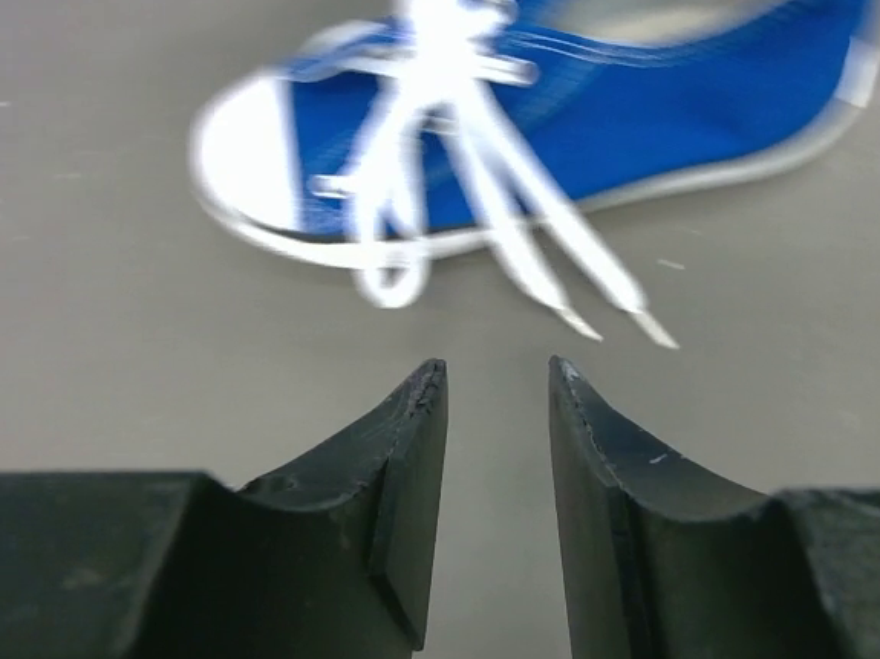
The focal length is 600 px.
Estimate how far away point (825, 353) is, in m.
0.199
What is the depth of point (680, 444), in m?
0.213
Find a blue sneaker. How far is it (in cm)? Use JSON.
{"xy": [611, 68], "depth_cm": 19.0}
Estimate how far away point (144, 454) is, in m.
0.306
